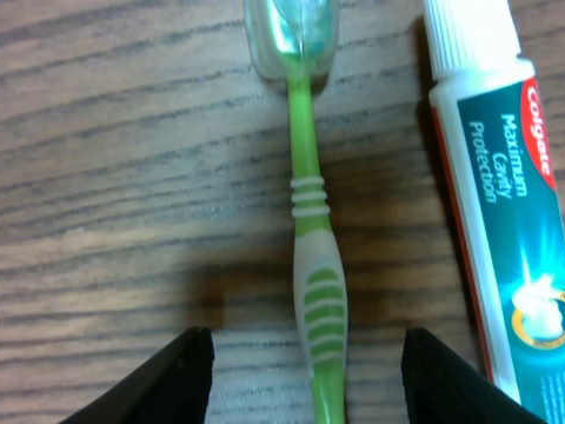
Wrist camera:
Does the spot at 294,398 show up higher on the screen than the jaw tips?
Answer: No.
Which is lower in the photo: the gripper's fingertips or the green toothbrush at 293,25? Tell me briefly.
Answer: The gripper's fingertips are lower in the photo.
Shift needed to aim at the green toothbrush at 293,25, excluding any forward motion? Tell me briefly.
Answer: You'd go 0.1 centimeters to the left and 7.3 centimeters up.
